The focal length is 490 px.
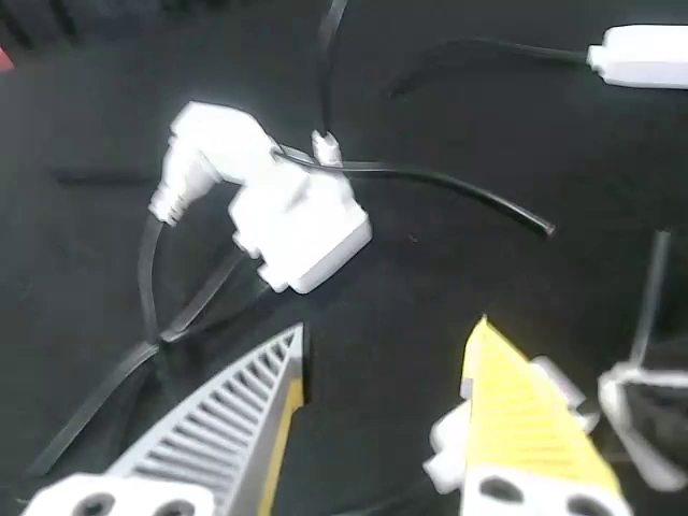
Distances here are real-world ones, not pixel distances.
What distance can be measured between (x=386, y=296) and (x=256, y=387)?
0.445 feet

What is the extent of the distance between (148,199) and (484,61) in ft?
0.740

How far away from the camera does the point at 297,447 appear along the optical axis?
7.77 inches

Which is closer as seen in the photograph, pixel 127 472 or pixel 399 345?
pixel 127 472

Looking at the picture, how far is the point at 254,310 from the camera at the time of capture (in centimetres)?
23.4

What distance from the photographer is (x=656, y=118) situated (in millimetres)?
270

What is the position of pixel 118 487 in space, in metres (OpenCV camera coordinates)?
(-0.031, 0.034, 0.071)

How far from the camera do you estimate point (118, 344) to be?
235mm

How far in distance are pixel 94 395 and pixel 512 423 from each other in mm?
197

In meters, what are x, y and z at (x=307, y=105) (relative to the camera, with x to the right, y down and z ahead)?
(-0.016, -0.094, 0.313)

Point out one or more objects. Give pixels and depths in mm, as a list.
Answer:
- white adapter (645, 55): 270 mm
- white socket block (296, 220): 237 mm
- white plug (210, 156): 244 mm

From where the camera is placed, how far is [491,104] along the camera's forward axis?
292 millimetres

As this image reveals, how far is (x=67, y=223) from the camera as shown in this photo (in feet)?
0.930

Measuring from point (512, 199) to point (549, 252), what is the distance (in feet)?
0.115

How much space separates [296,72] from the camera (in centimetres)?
33.5

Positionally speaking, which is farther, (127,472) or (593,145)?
(593,145)

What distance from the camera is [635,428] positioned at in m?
0.107

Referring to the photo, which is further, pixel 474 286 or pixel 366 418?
pixel 474 286
